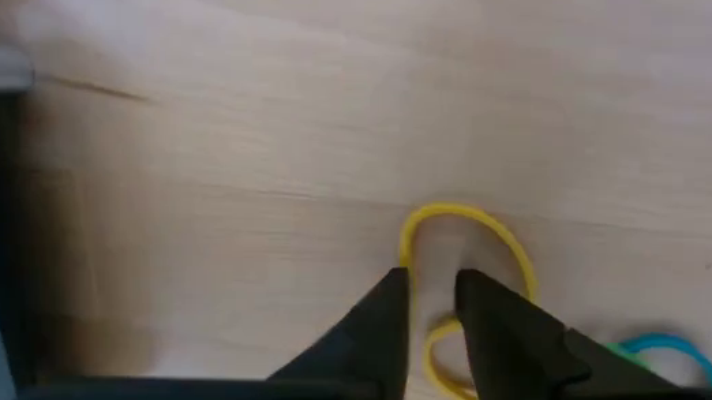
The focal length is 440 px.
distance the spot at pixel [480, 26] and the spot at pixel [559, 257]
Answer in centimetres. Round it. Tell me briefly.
About 5 centimeters, straight-line.
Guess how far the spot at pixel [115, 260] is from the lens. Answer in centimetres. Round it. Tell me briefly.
It's about 12 centimeters away.
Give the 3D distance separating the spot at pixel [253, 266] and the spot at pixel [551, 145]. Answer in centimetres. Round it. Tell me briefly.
It comes to 7 centimeters.
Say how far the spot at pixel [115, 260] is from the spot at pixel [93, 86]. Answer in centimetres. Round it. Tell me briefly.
About 5 centimeters, straight-line.
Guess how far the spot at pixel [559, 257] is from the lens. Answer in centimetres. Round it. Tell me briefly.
Close to 9 centimeters.
